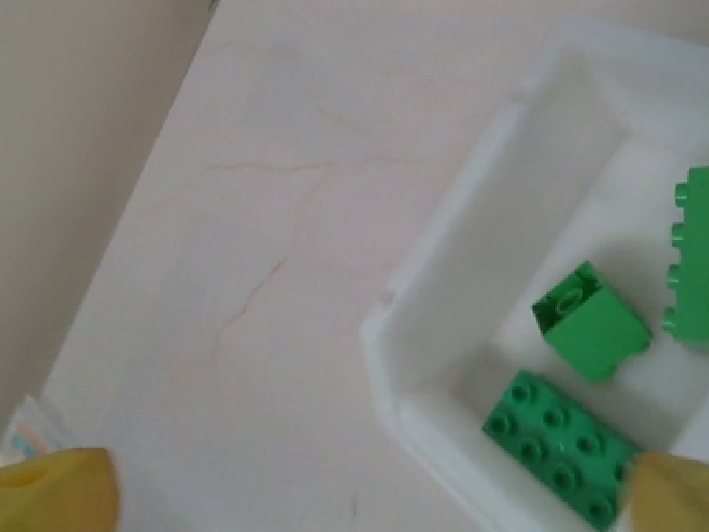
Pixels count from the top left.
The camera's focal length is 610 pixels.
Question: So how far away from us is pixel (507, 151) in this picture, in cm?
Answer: I'd estimate 22.4 cm.

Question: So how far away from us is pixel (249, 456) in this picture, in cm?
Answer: Estimated at 36.0 cm.

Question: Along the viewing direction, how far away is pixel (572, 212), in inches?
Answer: The camera is 10.6 in from pixel (572, 212).

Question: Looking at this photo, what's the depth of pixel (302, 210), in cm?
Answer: Approximately 38.7 cm.

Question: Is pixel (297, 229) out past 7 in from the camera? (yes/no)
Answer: yes

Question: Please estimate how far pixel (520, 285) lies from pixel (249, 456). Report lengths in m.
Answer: It comes to 0.192 m.

